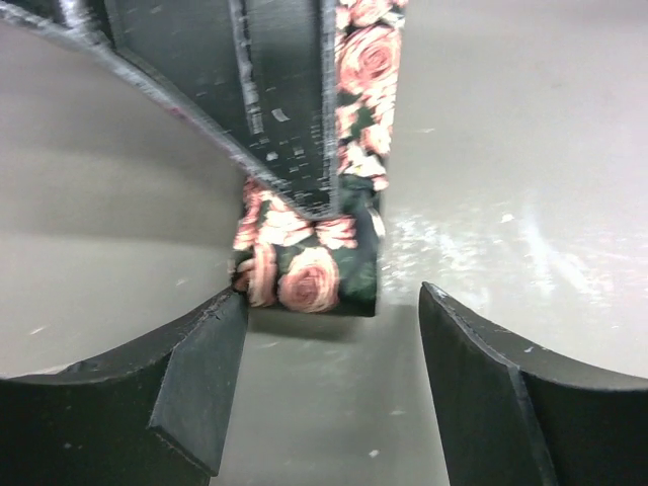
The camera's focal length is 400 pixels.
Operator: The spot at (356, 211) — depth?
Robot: Around 14.0 centimetres
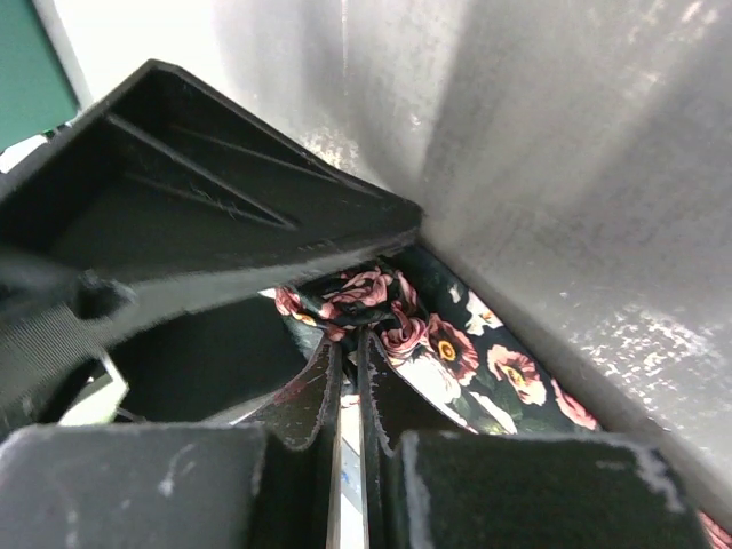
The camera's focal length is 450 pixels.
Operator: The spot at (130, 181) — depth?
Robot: Around 10.6 centimetres
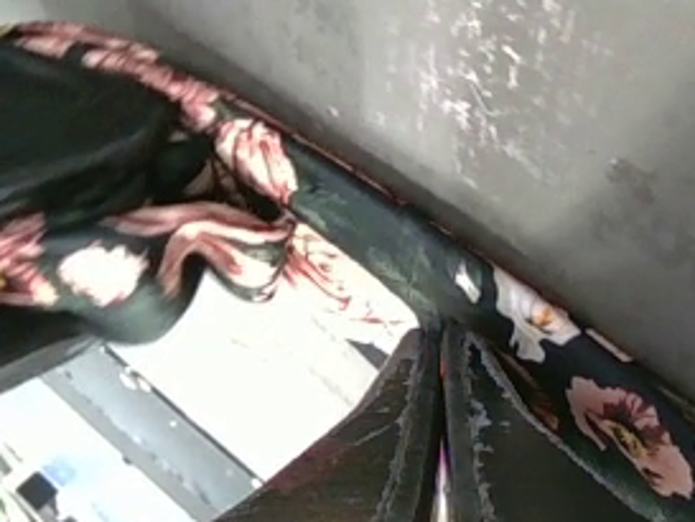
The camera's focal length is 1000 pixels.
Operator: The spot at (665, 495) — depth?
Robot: Around 12.2 centimetres
